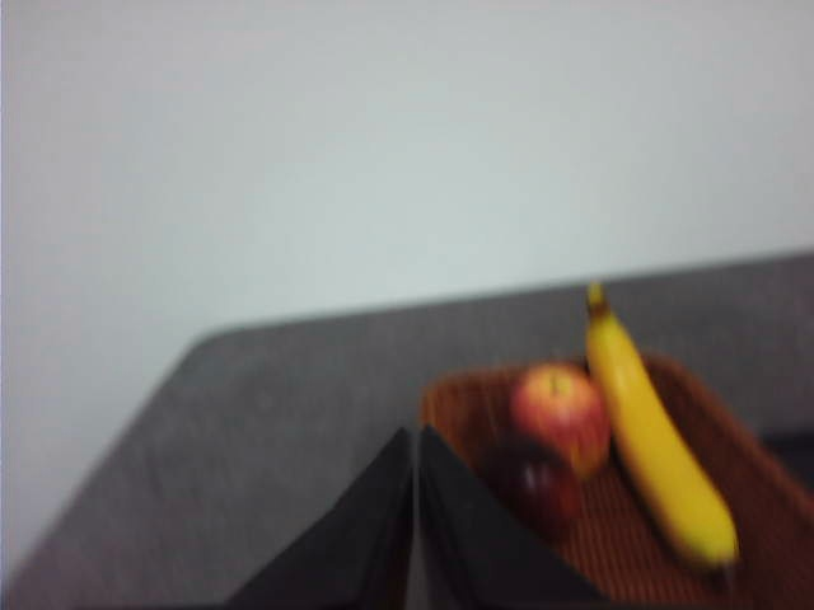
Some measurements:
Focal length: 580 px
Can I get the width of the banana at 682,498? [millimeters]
40
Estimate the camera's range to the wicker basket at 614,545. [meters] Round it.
0.35
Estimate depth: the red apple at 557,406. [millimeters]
375
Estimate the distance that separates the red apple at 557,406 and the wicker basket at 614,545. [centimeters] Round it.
9
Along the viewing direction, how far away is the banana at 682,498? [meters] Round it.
0.33
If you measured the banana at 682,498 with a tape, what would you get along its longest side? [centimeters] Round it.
17
